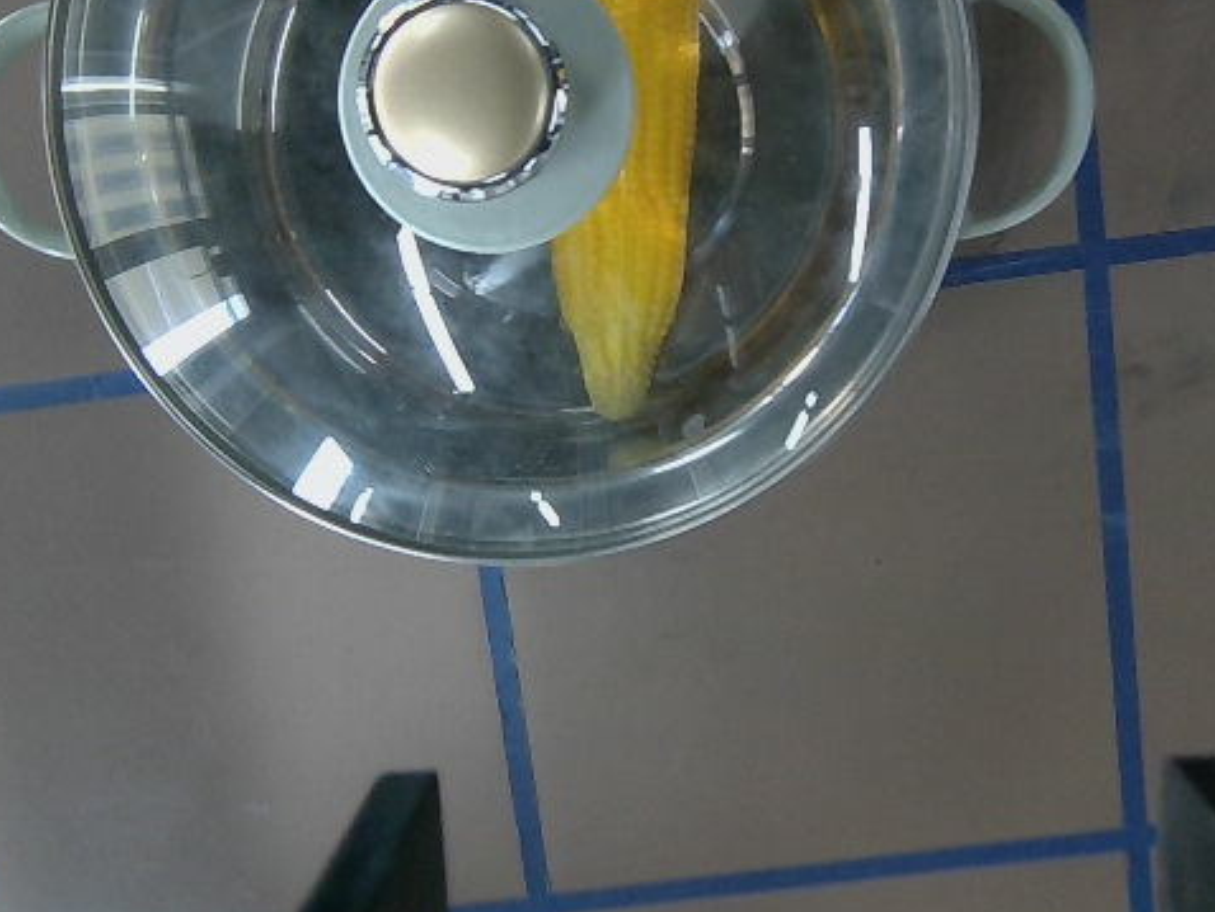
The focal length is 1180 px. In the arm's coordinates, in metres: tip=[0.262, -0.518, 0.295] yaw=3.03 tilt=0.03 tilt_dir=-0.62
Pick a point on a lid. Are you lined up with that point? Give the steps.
Lid: pixel (352, 113)
Where the gripper would land: (758, 443)
Offset right in the image ≈ -0.093 m
Offset up in the image ≈ 0.105 m
Image right, in the arm's axes = (cos(yaw), sin(yaw)) = (cos(3.03), sin(3.03)) = (-0.994, 0.111)
Image up, in the arm's axes = (-sin(yaw), cos(yaw)) = (-0.111, -0.994)
Move = offset right × image right + offset up × image up = -0.093 × (-0.994, 0.111) + 0.105 × (-0.111, -0.994) = (0.081, -0.115) m
Goal = tip + move = (0.262, -0.518) + (0.081, -0.115) = (0.343, -0.633) m
Length of the move = √(0.081² + (-0.115)²) = 0.141 m
Lined up (within 0.02 m)? 0.141 ≥ 0.02, so no
